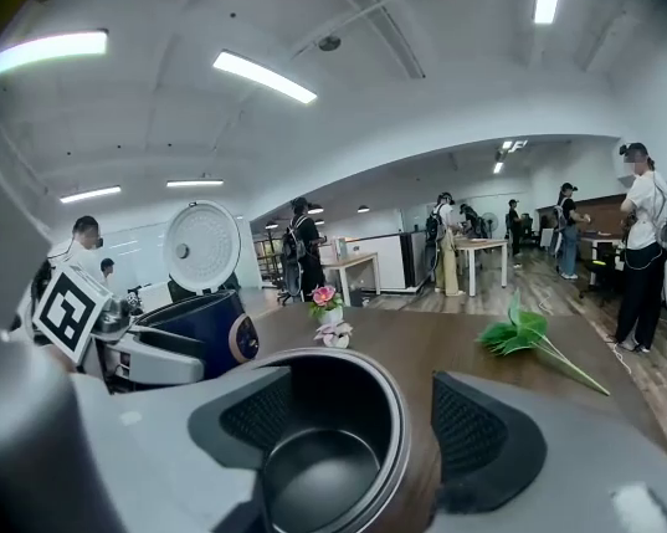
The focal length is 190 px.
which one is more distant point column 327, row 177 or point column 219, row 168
Point column 219, row 168.

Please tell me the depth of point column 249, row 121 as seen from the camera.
3.07m.

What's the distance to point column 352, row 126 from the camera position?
2.81m.

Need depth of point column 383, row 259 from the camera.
2.96m.

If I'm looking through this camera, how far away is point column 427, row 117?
2.06m.

